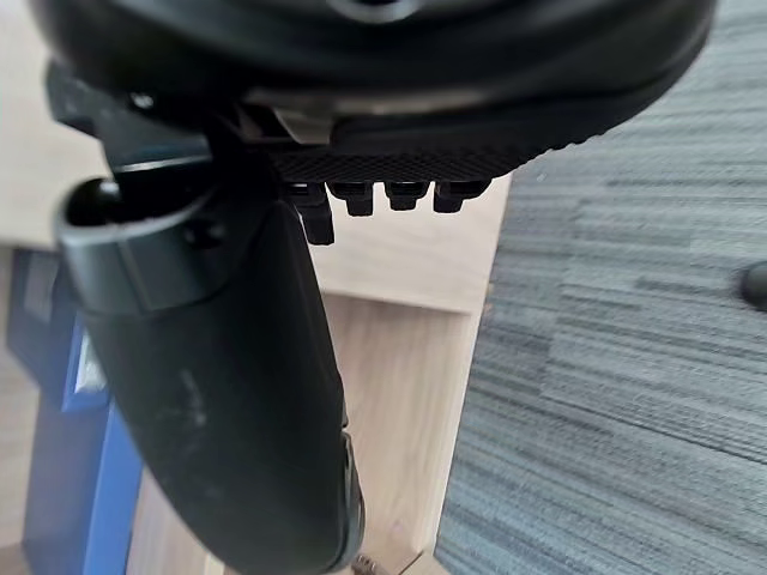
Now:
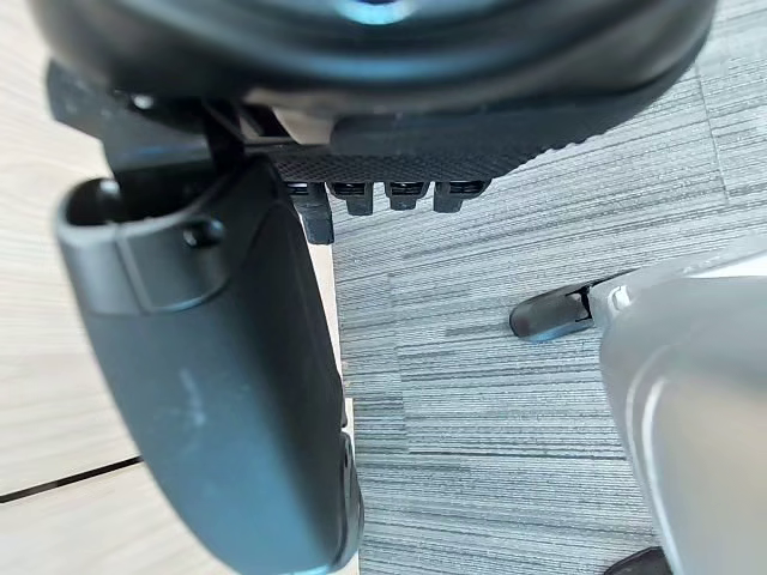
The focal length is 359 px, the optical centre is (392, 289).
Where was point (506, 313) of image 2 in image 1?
[733, 278]
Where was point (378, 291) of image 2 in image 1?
[559, 217]
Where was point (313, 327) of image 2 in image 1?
on the gripper
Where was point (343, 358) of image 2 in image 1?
[490, 281]
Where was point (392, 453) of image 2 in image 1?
[520, 391]
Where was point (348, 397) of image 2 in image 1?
[485, 320]
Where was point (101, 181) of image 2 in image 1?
on the gripper
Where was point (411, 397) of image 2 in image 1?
[564, 341]
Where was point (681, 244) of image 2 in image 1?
out of view
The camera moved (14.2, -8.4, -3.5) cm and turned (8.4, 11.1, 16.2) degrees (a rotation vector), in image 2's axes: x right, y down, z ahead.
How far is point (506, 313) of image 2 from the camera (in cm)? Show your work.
Match in image 1: (733, 278)
Lens distortion: small
Corrected for the turn = (733, 278) rotated by (-8.4, -11.1, -16.2) degrees = (611, 256)
Disparity in x = 611 - 506 = 105 px
Pixels from centre = 611 - 392 = 219 px
Depth = (focal length * move right - pixels from centre * move ahead) / disparity = (359 * 14.2 - 219 * (-3.5)) / 105 = (5097.8 - (-766.5)) / 105 = 5864.3 / 105 = 55.9 cm
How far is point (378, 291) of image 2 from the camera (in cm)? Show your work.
Match in image 1: (559, 217)
Lens distortion: small
Corrected for the turn = (559, 217) rotated by (-8.4, -11.1, -16.2) degrees = (461, 242)
Disparity in x = 461 - 378 = 83 px
Pixels from centre = 461 - 392 = 69 px
Depth = (focal length * move right - pixels from centre * move ahead) / disparity = (359 * 14.2 - 69 * (-3.5)) / 83 = (5097.8 - (-241.5)) / 83 = 5339.3 / 83 = 64.3 cm
